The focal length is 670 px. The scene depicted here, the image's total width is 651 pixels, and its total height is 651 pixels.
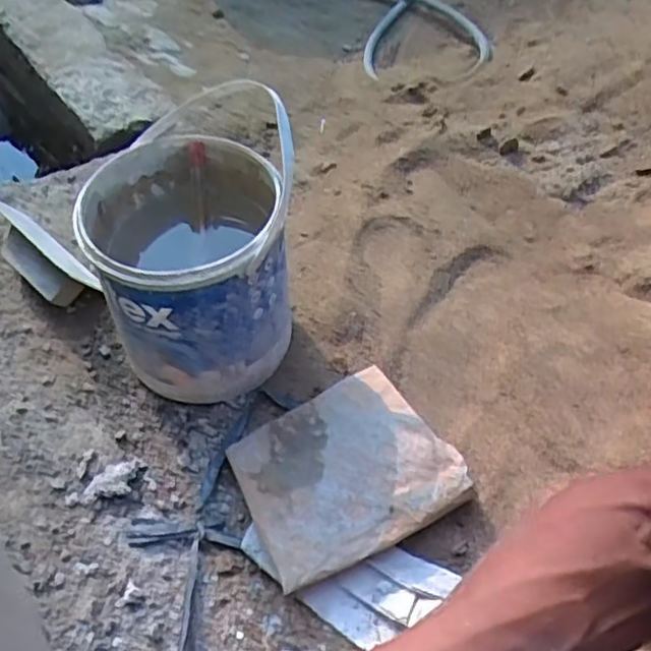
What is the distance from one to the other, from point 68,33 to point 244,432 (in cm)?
77.5

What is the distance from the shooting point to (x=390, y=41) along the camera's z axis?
1123 millimetres

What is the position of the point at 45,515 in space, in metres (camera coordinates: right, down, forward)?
(-0.253, 0.171, 0.604)

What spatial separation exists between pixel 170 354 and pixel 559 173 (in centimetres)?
50.6

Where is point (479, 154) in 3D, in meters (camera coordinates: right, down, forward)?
(0.197, -0.219, 0.857)

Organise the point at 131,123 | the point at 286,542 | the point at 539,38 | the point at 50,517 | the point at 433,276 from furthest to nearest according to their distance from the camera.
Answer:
the point at 539,38 > the point at 131,123 > the point at 433,276 > the point at 50,517 > the point at 286,542

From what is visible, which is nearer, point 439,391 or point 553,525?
point 553,525

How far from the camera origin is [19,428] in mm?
649

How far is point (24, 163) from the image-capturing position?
139.8cm

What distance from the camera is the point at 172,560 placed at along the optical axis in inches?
23.04

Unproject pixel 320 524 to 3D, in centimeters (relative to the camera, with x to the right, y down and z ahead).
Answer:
(-0.4, 16.4, 55.4)

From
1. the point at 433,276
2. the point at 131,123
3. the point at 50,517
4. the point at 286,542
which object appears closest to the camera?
the point at 286,542

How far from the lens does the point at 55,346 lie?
0.707 metres

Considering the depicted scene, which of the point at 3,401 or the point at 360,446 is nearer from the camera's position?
the point at 360,446

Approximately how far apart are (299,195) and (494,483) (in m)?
0.476

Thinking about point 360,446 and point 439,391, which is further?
point 439,391

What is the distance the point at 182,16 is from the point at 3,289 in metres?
0.707

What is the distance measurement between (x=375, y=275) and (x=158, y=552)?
361 mm

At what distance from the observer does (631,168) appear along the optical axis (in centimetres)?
76.6

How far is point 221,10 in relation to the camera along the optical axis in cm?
123.5

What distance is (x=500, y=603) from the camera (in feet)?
1.214

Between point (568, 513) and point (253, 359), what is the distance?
334 millimetres

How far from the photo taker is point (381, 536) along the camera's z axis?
545 millimetres
